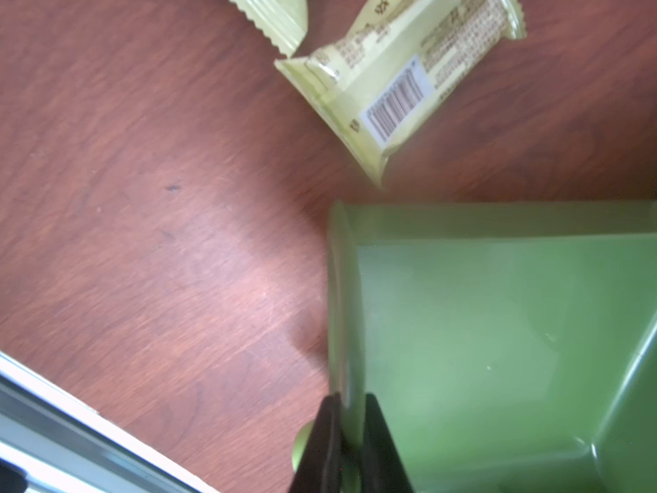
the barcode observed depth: 10.5 centimeters.
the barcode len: 2.7 centimeters.
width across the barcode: 1.2 centimeters.
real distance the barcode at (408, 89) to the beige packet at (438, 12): 2.3 centimeters.
